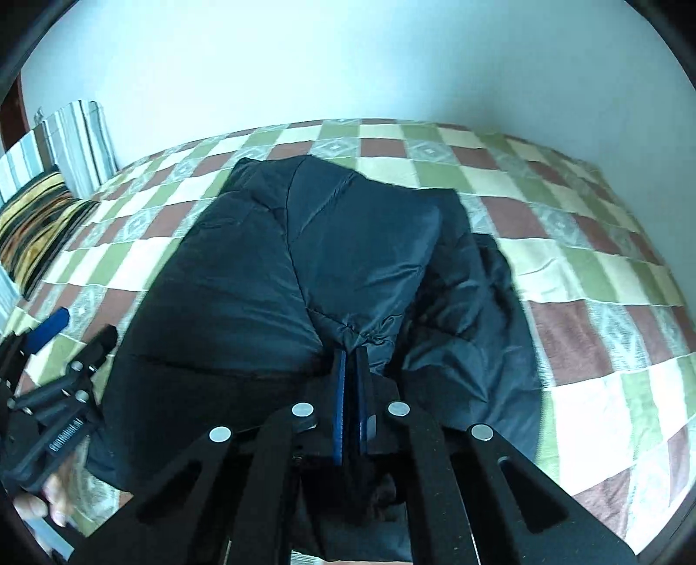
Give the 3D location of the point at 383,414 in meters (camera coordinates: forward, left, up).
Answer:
(0.074, -0.010, -0.037)

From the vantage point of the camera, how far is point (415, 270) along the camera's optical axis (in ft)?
0.447

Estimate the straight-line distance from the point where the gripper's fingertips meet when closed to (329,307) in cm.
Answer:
3.1

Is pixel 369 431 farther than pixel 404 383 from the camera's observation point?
No

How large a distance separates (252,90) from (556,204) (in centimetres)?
83.7

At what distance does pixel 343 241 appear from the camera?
0.144 m

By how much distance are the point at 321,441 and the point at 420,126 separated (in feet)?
2.377

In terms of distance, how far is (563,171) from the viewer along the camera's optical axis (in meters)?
0.479

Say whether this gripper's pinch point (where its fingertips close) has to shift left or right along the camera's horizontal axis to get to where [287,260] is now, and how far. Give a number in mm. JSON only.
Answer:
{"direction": "left", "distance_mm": 36}

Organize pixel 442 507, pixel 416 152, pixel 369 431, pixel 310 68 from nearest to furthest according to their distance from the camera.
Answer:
1. pixel 442 507
2. pixel 369 431
3. pixel 416 152
4. pixel 310 68

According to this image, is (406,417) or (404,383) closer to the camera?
(406,417)

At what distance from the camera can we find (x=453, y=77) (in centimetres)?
51.4

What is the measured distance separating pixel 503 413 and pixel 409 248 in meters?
0.115

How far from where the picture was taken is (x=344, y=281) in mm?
134

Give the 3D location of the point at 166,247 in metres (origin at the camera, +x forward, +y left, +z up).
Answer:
(0.344, 0.293, 0.069)

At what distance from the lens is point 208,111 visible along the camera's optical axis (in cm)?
62.8

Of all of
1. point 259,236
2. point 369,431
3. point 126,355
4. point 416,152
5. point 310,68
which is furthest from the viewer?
point 310,68

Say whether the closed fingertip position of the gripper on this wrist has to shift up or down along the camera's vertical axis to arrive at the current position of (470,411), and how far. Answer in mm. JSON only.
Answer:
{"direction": "down", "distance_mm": 22}

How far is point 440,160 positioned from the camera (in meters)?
0.461

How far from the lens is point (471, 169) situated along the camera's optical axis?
44.1 centimetres

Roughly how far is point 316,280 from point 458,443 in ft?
0.332

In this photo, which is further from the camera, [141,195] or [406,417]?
[141,195]

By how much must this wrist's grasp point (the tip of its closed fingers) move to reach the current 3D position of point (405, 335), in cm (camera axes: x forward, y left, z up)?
(0.4, -2.6, 1.4)

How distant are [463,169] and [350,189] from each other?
1.262ft

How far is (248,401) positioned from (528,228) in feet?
1.340

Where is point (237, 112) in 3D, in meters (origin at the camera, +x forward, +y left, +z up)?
(0.642, 0.358, 0.559)

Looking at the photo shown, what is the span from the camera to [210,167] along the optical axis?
1.663 ft
